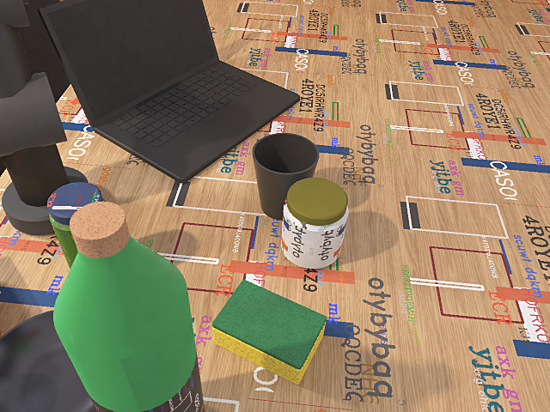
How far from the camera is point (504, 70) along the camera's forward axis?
3.489 feet

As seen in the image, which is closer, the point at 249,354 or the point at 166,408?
the point at 166,408

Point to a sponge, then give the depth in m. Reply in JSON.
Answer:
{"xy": [269, 330], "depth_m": 0.535}

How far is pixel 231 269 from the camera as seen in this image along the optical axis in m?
0.644

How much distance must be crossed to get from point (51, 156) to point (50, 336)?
230 mm

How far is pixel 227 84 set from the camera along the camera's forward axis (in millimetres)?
954

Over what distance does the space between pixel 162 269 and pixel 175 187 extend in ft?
1.473

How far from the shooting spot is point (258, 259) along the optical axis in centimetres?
65.9

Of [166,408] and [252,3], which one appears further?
[252,3]

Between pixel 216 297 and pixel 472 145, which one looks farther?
pixel 472 145

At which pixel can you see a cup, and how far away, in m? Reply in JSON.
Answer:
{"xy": [282, 160], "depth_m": 0.722}

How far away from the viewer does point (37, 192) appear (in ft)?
2.126

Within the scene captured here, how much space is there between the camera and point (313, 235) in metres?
0.599

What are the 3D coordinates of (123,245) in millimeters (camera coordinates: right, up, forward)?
(-87, -23, 281)

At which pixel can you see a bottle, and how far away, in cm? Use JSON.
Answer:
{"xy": [126, 319], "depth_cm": 29.4}

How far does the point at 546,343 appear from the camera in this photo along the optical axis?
0.584 m

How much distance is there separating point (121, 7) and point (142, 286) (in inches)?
27.01

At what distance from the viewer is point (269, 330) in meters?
0.536

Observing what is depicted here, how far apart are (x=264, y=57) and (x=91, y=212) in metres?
0.851

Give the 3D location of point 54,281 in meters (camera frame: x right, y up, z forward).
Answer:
(-0.280, -0.096, 0.620)

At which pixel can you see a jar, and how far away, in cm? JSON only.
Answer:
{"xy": [314, 222], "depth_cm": 58.8}
